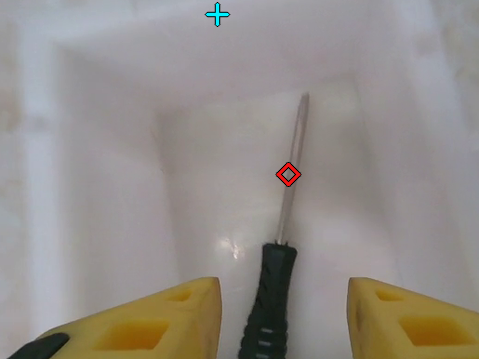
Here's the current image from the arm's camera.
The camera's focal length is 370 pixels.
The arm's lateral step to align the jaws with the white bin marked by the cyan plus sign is 0.8 in left.
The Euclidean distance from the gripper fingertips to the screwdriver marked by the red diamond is 3.3 in.
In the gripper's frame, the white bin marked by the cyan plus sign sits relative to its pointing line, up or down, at 2.5 in up.
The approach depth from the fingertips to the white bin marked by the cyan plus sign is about 2.2 in.
